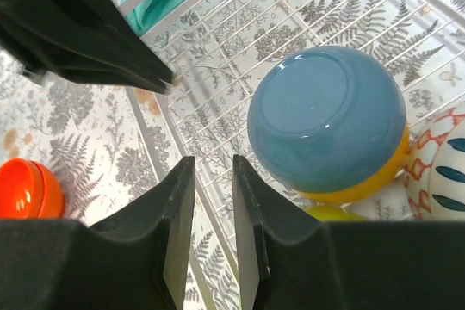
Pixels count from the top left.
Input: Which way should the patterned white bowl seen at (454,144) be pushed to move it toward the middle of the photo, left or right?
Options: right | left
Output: left
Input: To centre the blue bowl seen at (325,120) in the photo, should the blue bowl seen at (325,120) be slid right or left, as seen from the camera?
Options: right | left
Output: left
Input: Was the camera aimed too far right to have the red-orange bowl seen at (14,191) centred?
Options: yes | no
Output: yes
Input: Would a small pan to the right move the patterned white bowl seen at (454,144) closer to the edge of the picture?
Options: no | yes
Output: no
